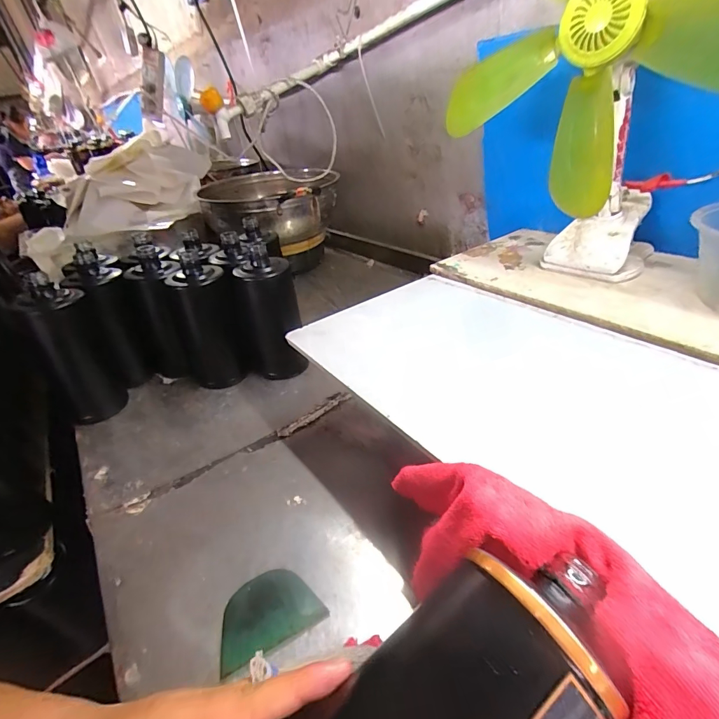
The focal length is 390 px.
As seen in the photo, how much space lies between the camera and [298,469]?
447mm

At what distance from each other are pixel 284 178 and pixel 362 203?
0.745ft

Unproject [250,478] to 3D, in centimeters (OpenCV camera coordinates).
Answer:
(-12.3, 13.5, 44.3)

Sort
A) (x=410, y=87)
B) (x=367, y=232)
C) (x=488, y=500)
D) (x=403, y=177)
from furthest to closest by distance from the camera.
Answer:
(x=367, y=232) > (x=403, y=177) > (x=410, y=87) > (x=488, y=500)

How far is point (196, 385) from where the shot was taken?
0.604 metres

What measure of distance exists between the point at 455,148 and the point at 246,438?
584mm

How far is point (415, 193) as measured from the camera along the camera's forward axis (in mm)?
830

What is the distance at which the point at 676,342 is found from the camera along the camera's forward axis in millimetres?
354

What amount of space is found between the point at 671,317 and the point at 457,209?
470 millimetres

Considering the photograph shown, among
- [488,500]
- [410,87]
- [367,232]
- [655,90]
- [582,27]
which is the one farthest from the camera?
[367,232]

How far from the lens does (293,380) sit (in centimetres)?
60.1

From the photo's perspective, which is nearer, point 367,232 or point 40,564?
point 40,564

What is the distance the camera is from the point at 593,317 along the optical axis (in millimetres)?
407

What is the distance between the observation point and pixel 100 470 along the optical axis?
0.464m

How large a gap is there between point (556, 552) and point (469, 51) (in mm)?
720

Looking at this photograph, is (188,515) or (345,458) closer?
(188,515)

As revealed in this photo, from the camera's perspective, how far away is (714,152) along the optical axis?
0.470 m

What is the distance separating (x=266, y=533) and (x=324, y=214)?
26.86 inches

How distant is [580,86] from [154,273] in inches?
21.75

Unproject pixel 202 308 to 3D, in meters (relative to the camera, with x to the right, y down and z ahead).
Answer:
(-0.219, -0.072, 0.549)

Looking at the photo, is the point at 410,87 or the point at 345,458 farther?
the point at 410,87

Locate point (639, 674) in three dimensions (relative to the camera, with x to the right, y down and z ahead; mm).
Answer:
(111, 124, 155)

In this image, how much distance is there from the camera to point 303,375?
607 millimetres
